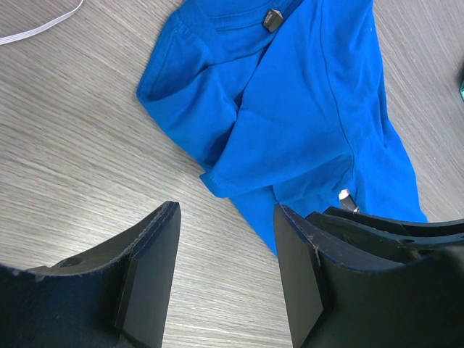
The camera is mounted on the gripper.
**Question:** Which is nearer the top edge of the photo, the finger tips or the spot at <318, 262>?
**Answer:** The finger tips are closer to the top edge than the spot at <318, 262>.

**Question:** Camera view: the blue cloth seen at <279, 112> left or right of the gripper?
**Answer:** I'm going with right.

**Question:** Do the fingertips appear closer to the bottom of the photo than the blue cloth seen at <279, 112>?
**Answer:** Yes.

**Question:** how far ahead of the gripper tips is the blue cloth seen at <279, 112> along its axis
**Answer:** Approximately 13.0 cm.

